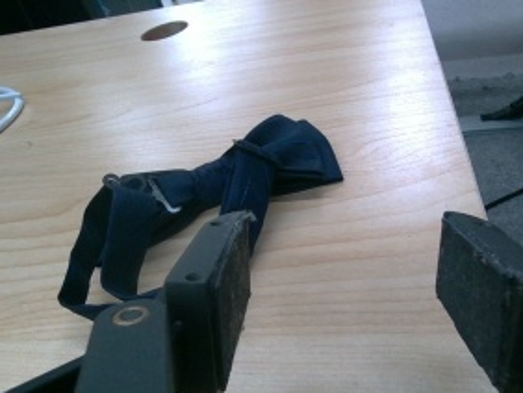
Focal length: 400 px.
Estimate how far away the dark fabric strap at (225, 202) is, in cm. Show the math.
Actual size ≈ 12.2 cm
Opposite edges: (71, 257), (336, 163)
Apparent size = √((336 - 71)² + (257 - 163)²) = 281 px
Depth = focal length × actual size / apparent size = 400 × 12.2 / 281 = 17.4 cm
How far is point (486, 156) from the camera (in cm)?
117.2
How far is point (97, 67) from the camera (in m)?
0.362
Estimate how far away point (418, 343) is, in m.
0.131
